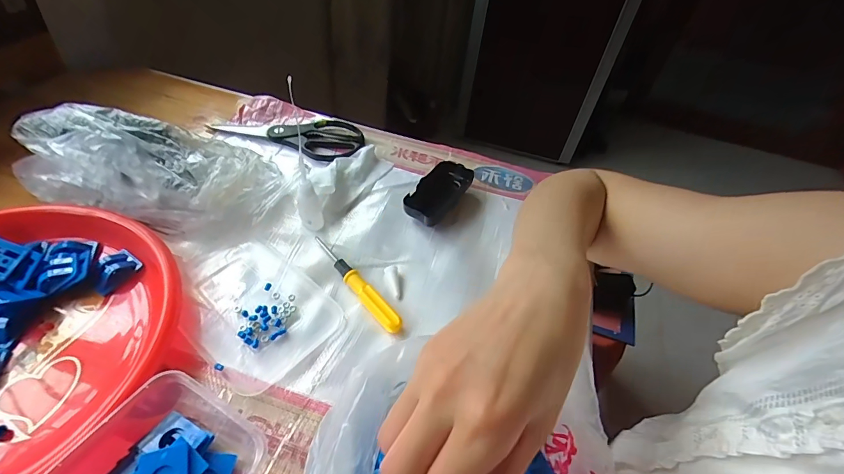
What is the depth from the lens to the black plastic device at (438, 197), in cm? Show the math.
Opposite edges: (462, 164), (413, 218)
Actual span across the view ~ 9.4 cm
Span in the image = sqrt((462 - 413)**2 + (218 - 164)**2) = 73 px
Focal length ~ 400 px
Depth = focal length * actual span / span in the image = 400 * 9.4 / 73 = 51.5 cm
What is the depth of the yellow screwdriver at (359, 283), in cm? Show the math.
Opposite edges: (316, 235), (400, 332)
Actual span across the view ~ 13.3 cm
Span in the image = sqrt((400 - 316)**2 + (332 - 235)**2) = 128 px
Depth = focal length * actual span / span in the image = 400 * 13.3 / 128 = 41.6 cm
